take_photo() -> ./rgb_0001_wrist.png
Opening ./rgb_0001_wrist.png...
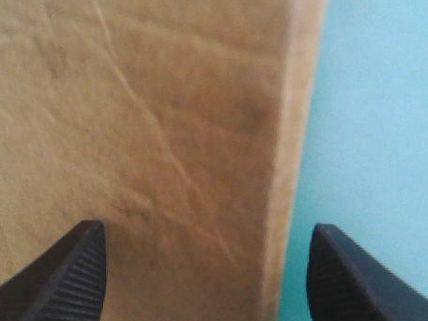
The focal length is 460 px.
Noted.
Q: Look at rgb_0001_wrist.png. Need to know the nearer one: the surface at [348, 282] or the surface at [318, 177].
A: surface at [348, 282]
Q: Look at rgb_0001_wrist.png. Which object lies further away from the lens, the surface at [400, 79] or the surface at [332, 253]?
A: surface at [400, 79]
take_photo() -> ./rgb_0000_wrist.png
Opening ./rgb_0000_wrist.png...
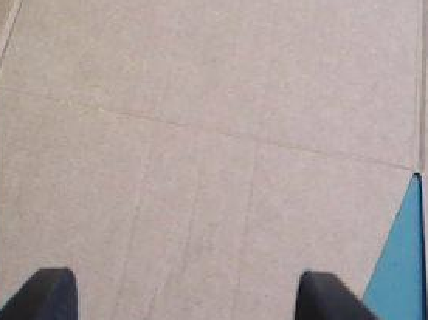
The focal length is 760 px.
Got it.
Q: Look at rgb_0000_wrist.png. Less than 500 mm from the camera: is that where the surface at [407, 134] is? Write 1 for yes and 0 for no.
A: 1
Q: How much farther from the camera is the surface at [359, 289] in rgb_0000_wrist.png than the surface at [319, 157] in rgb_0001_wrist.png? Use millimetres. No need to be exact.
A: 65
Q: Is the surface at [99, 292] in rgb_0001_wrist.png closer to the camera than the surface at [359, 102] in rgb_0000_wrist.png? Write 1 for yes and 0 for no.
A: 1
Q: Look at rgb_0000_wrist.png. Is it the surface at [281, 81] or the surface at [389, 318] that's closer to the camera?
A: surface at [389, 318]
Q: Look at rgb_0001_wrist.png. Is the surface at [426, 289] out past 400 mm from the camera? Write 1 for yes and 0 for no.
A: 0
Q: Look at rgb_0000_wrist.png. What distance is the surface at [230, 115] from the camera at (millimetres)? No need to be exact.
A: 333
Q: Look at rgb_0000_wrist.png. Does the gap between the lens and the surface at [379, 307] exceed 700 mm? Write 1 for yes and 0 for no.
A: 0
